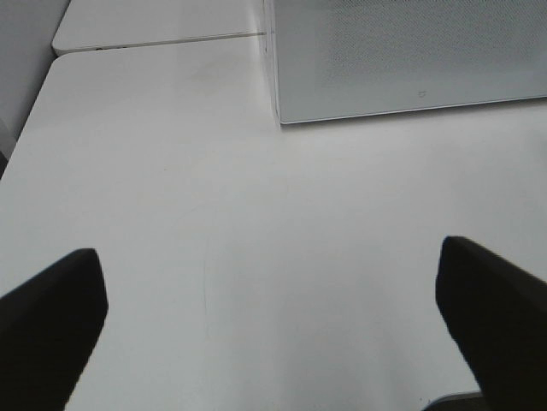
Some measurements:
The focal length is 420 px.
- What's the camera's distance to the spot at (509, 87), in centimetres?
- 51.5 cm
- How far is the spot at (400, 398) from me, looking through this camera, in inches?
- 12.9 in
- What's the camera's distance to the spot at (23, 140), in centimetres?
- 57.0 cm
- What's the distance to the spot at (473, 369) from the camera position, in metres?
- 0.107 m
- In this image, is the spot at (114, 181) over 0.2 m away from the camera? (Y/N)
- Y
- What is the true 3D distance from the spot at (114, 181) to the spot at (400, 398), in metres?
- 0.378 m
